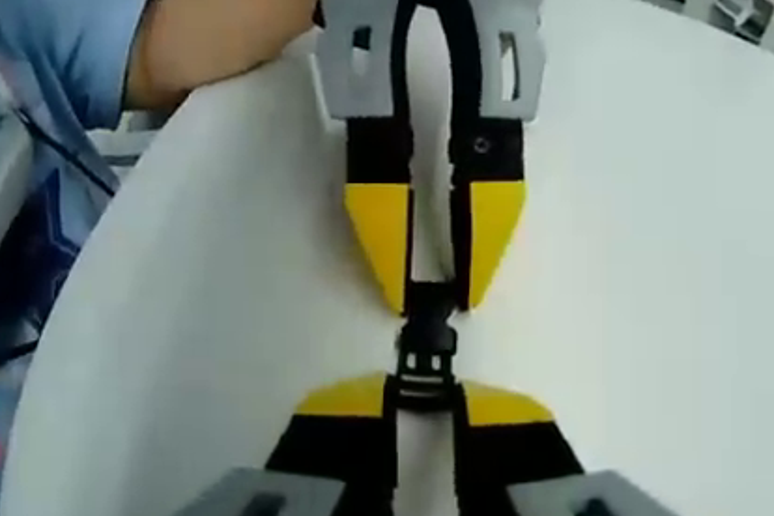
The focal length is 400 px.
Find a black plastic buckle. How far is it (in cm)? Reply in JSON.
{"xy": [425, 382], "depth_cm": 12.8}
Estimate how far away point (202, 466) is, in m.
0.100
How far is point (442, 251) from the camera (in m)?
0.169
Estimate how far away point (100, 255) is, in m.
0.150
